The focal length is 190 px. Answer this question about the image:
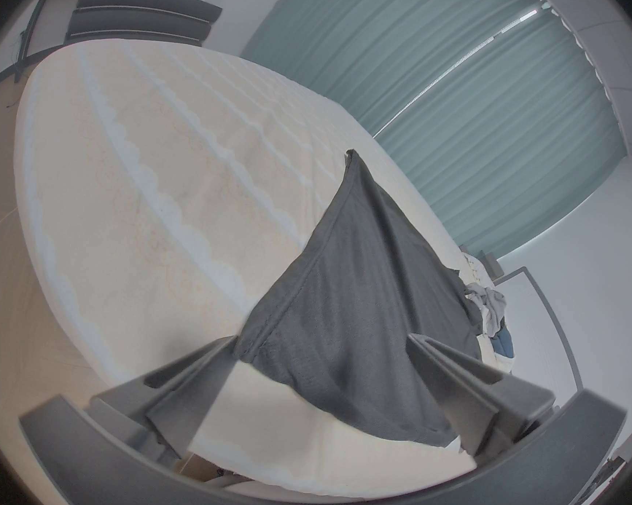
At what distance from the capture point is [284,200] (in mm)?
170

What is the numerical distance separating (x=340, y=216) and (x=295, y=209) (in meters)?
0.07

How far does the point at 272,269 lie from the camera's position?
0.12 metres

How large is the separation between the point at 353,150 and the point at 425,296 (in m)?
0.32

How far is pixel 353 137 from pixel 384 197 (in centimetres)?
34.7

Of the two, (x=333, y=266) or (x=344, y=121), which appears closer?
(x=333, y=266)

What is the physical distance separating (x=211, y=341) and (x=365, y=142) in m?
0.85

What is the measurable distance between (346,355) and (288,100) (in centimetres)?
49.8

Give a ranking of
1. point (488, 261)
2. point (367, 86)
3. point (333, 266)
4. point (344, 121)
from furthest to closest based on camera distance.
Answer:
point (488, 261), point (367, 86), point (344, 121), point (333, 266)

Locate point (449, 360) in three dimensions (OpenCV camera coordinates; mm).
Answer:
(56, 46, 62)

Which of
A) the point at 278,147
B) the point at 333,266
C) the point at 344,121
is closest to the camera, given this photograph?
the point at 333,266

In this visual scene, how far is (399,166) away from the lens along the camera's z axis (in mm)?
1421

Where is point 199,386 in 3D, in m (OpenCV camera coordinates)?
(-0.046, 0.052, 0.057)

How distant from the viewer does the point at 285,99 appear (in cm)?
35.1

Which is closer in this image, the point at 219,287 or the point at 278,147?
the point at 219,287

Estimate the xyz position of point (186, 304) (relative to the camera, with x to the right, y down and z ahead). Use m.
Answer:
(-0.064, 0.026, 0.081)

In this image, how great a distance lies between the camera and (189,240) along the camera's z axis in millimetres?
97

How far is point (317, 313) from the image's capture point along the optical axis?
13.0cm

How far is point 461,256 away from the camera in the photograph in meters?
1.12

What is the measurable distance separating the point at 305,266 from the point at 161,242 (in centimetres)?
9.7

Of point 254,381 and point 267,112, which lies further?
point 267,112

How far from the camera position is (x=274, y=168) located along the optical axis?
18.6 cm

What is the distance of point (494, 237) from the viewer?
1.38 meters
